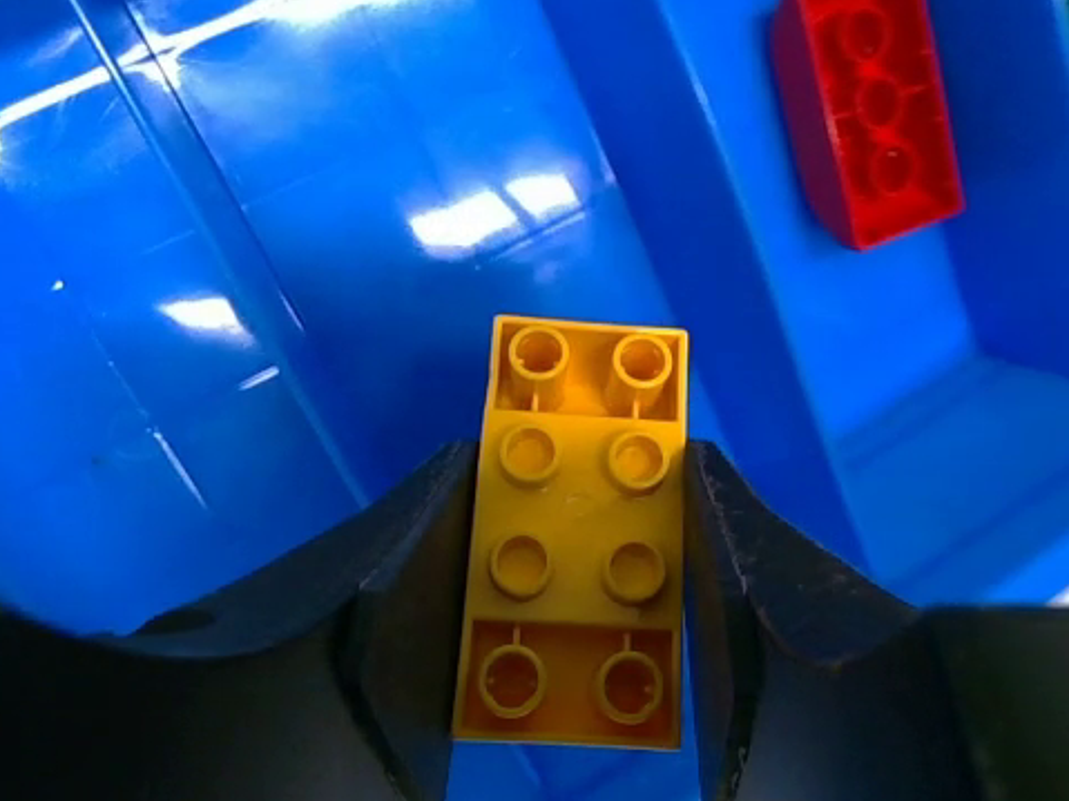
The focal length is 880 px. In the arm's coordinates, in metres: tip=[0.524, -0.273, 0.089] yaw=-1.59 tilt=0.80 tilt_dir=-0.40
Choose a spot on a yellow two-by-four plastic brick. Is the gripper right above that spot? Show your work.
Yellow two-by-four plastic brick: pixel (574, 543)
Where the gripper would land: (579, 459)
Offset right in the picture ≈ -0.008 m
Offset up in the picture ≈ -0.006 m
Picture right, in the arm's axes = (cos(yaw), sin(yaw)) = (cos(-1.59), sin(-1.59)) = (-0.019, -1.000)
Picture up, in the arm's axes = (-sin(yaw), cos(yaw)) = (1.000, -0.019)
Move = offset right × picture right + offset up × picture up = -0.008 × (-0.019, -1.000) + (-0.006) × (1.000, -0.019) = (-0.006, 0.008) m
Target = tip + move = (0.524, -0.273) + (-0.006, 0.008) = (0.518, -0.265) m
Length of the move = √((-0.006)² + 0.008²) = 0.010 m
Lined up (within 0.02 m)? 0.010 < 0.02, so yes
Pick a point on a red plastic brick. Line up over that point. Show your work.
Red plastic brick: pixel (873, 97)
Where the gripper would land: (579, 459)
Offset right in the picture ≈ 0.089 m
Offset up in the picture ≈ 0.070 m
Picture right, in the arm's axes = (cos(yaw), sin(yaw)) = (cos(-1.59), sin(-1.59)) = (-0.019, -1.000)
Picture up, in the arm's axes = (-sin(yaw), cos(yaw)) = (1.000, -0.019)
Move = offset right × picture right + offset up × picture up = 0.089 × (-0.019, -1.000) + 0.070 × (1.000, -0.019) = (0.068, -0.090) m
Target = tip + move = (0.524, -0.273) + (0.068, -0.090) = (0.592, -0.363) m
Length of the move = √(0.068² + (-0.090)²) = 0.113 m
Already lined up (within 0.02 m)? 0.113 ≥ 0.02, so no
